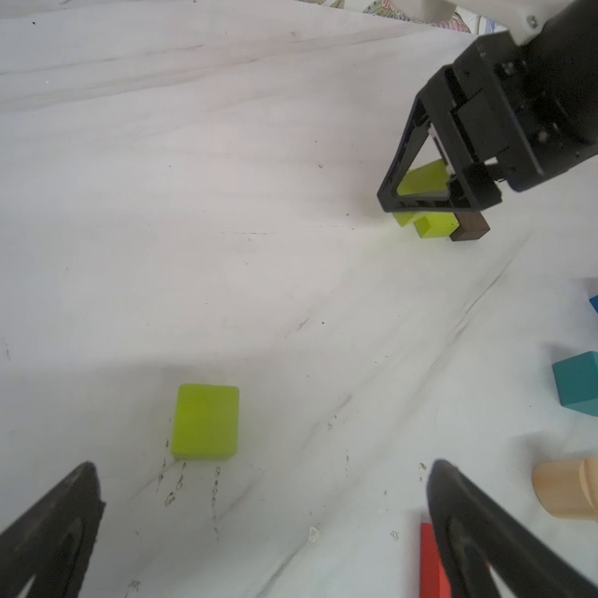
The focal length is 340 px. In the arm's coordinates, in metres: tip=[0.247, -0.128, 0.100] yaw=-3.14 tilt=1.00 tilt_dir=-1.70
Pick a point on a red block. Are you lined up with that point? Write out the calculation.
Red block: pixel (431, 569)
Spot straight below the gripper: (225, 490)
Offset right in the picture ≈ 0.104 m
Offset up in the picture ≈ -0.033 m
Picture right, in the arm's axes = (cos(yaw), sin(yaw)) = (cos(-3.14), sin(-3.14)) = (-1.000, -0.002)
Picture up, in the arm's axes = (-sin(yaw), cos(yaw)) = (0.002, -1.000)
Move = offset right * picture right + offset up * picture up = 0.104 * (-1.000, -0.002) + (-0.033) * (0.002, -1.000) = (-0.104, 0.033) m
Goal = tip + move = (0.247, -0.128) + (-0.104, 0.033) = (0.143, -0.095) m
Distance to move = sqrt((-0.104)^2 + 0.033^2) = 0.109 m
Lined up (within 0.02 m)? 0.109 >= 0.02, so no
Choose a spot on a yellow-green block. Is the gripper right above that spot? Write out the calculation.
Yellow-green block: pixel (208, 405)
Spot straight below the gripper: (225, 490)
Offset right in the picture ≈ -0.014 m
Offset up in the picture ≈ 0.033 m
Picture right, in the arm's axes = (cos(yaw), sin(yaw)) = (cos(-3.14), sin(-3.14)) = (-1.000, -0.002)
Picture up, in the arm's axes = (-sin(yaw), cos(yaw)) = (0.002, -1.000)
Move = offset right * picture right + offset up * picture up = -0.014 * (-1.000, -0.002) + 0.033 * (0.002, -1.000) = (0.014, -0.033) m
Goal = tip + move = (0.247, -0.128) + (0.014, -0.033) = (0.261, -0.161) m
Distance to move = sqrt(0.014^2 + (-0.033)^2) = 0.036 m
Lined up (within 0.02 m)? 0.036 >= 0.02, so no
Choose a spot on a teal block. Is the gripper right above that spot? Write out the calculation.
Teal block: pixel (597, 389)
Spot straight below the gripper: (225, 490)
Offset right in the picture ≈ 0.238 m
Offset up in the picture ≈ 0.053 m
Picture right, in the arm's axes = (cos(yaw), sin(yaw)) = (cos(-3.14), sin(-3.14)) = (-1.000, -0.002)
Picture up, in the arm's axes = (-sin(yaw), cos(yaw)) = (0.002, -1.000)
Move = offset right * picture right + offset up * picture up = 0.238 * (-1.000, -0.002) + 0.053 * (0.002, -1.000) = (-0.238, -0.053) m
Goal = tip + move = (0.247, -0.128) + (-0.238, -0.053) = (0.009, -0.181) m
Distance to move = sqrt((-0.238)^2 + (-0.053)^2) = 0.244 m
Lined up (within 0.02 m)? 0.244 >= 0.02, so no
